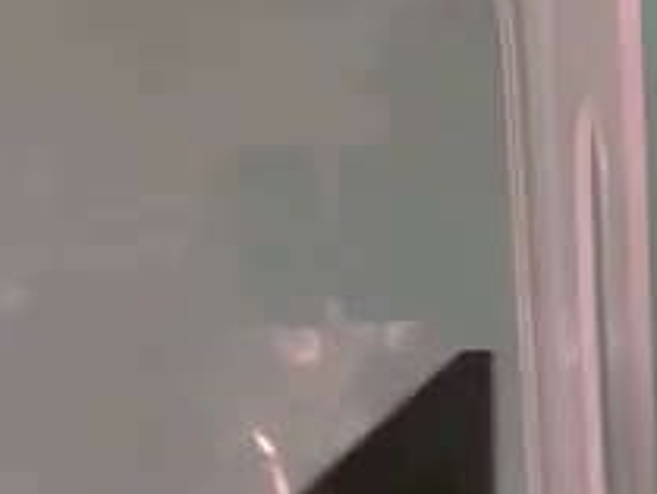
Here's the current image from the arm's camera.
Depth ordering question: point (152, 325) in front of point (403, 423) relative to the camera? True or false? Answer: False
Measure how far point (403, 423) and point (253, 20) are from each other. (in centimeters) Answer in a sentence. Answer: A string stretched from point (403, 423) to point (253, 20) would measure 10.4cm.
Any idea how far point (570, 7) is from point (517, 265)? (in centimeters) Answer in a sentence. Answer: Measured in 3D, the distance from point (570, 7) to point (517, 265) is 4.5cm.
